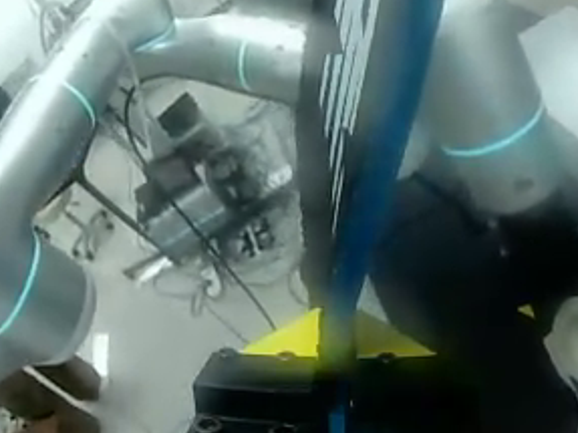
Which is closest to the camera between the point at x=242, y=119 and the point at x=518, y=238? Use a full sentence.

Of the point at x=242, y=119 and the point at x=518, y=238, nearest the camera position is the point at x=518, y=238.

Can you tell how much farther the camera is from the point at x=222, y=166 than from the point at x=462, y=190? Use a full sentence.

From the viewpoint, the point at x=222, y=166 is farther than the point at x=462, y=190 by approximately 77.1 inches.

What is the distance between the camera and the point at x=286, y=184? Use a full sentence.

Measured from the camera, the point at x=286, y=184 is 80.1 inches away.

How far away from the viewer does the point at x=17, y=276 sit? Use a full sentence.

Along the camera's viewing axis, the point at x=17, y=276 is 12.8 inches out.

